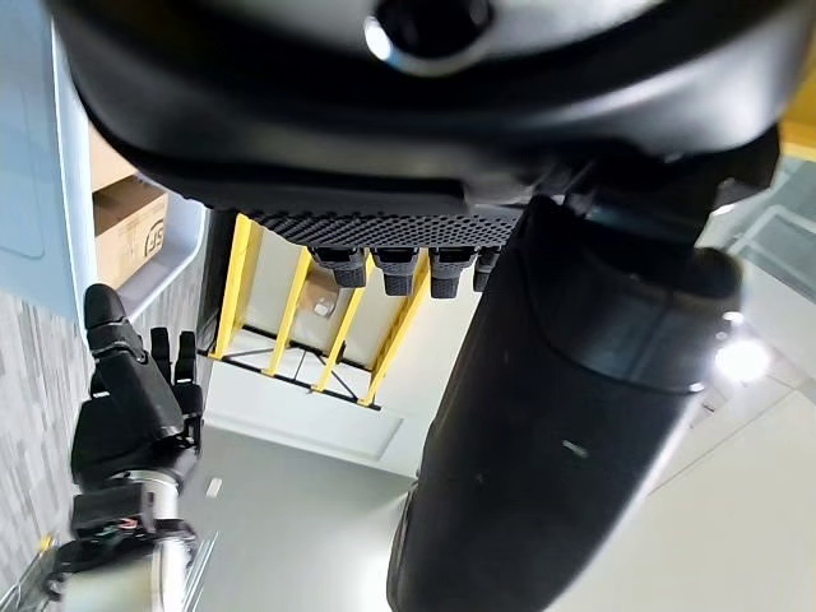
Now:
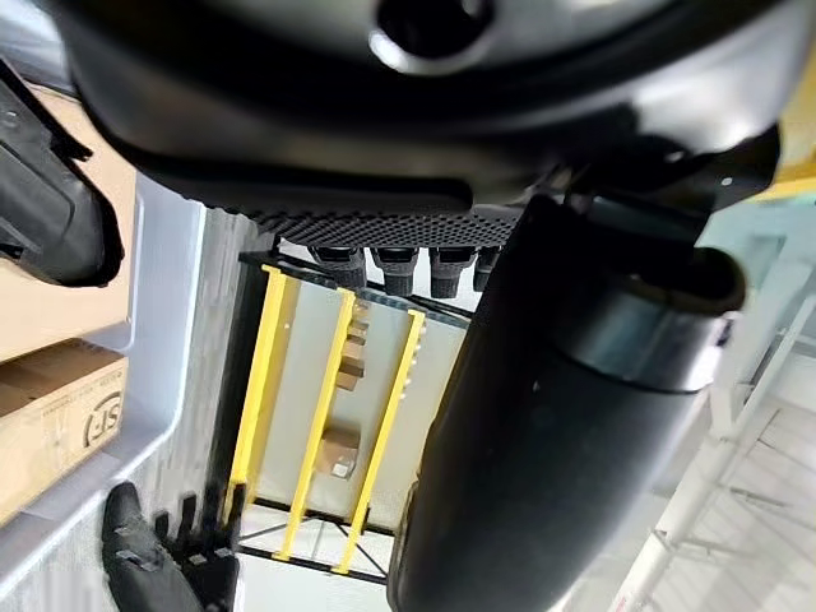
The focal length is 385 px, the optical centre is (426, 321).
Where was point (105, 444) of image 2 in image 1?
[155, 255]
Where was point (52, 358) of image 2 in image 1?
[121, 190]
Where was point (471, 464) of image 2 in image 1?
on the gripper
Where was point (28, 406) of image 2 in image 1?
[119, 224]
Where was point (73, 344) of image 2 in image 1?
[132, 181]
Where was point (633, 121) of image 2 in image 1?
on the gripper
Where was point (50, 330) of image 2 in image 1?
[121, 170]
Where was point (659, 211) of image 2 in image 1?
on the gripper
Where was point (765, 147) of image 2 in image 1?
on the gripper
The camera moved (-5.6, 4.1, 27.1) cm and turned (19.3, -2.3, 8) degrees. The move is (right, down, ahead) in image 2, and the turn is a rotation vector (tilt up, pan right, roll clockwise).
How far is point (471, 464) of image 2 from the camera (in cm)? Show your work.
Same point in image 1: it moves with the camera, so can't triangulate
Depth by eye ≈ 6.8 cm
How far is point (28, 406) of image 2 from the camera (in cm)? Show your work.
Same point in image 1: (119, 224)
Lens distortion: small
Without the rotation = (119, 224) rotated by (-19.3, 2.3, -8) degrees = (145, 397)
Disparity in x = 145 − 28 = 117 px
Pixels from centre = 145 − 426 = -281 px
Depth = (focal length × move right − pixels from centre × move ahead) / disparity = (385 × (-5.6) − (-281) × 27.1) / 117 = (-2156 − (-7615.1)) / 117 = 5459.1 / 117 = 46.7 cm
